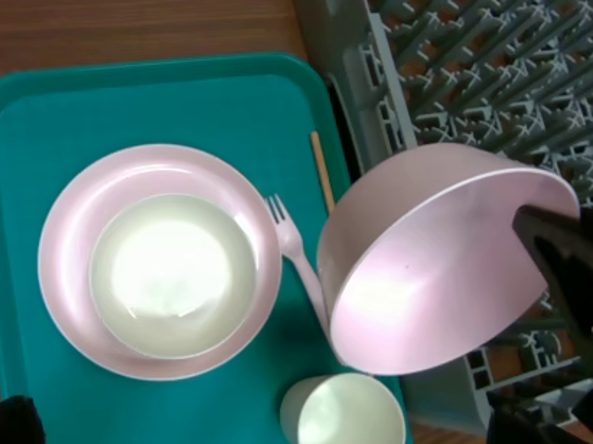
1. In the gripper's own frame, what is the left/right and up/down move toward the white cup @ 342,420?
Right: 60 mm / down: 203 mm
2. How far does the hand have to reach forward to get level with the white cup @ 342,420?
201 mm
